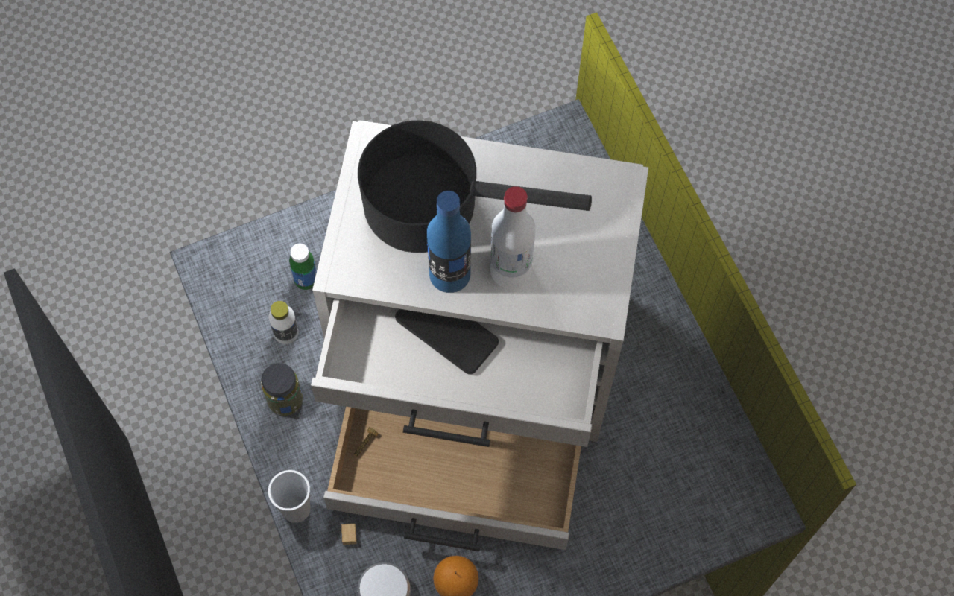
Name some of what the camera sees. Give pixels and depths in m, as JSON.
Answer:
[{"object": "bottle", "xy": [449, 245], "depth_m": 2.021}, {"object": "cup", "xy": [291, 495], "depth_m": 2.495}]

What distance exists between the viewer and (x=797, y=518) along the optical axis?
250.1cm

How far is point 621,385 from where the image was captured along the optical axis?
2.593 m

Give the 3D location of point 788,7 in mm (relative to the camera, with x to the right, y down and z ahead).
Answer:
(805, -751, 3869)

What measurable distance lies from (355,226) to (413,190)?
10.2 centimetres

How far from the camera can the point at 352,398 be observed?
2142 mm

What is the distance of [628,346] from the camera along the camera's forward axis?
2.622 meters

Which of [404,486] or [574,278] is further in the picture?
[404,486]

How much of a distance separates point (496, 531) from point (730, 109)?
1682 millimetres

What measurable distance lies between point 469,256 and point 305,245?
1.844ft

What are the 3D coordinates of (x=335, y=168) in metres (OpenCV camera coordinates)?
(-0.347, -0.318, 3.672)

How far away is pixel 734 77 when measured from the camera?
3.783 metres

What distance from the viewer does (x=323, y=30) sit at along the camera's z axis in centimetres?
383.3

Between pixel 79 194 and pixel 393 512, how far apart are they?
1.586 metres

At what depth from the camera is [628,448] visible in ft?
8.360

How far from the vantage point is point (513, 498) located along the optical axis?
2490 mm

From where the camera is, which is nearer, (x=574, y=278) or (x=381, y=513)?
(x=574, y=278)
